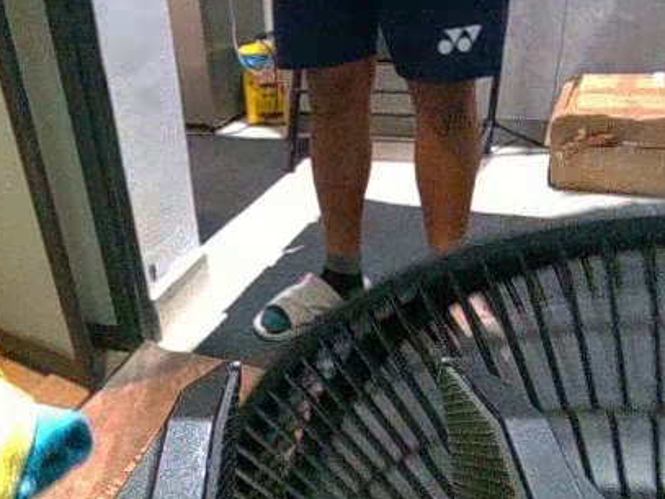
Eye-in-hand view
Q1. Depth order question: does pixel (309, 82) come after pixel (484, 400) going away from the camera?
A1. Yes.

Q2. depth of pixel (285, 450)
A2. 25.5 cm.

Q3. How much is the distance from pixel (603, 375) to pixel (257, 283)?
A3. 130.7 cm.

Q4. Tell me by how much pixel (257, 283) is farther from the camera than pixel (276, 364).
A4. 125.0 cm.

Q5. How far into the scene is pixel (603, 375), counting from the camera?
A5. 22.7 cm.

Q6. Compute the depth of pixel (89, 249) in camera coordinates.
A6. 117.4 cm.

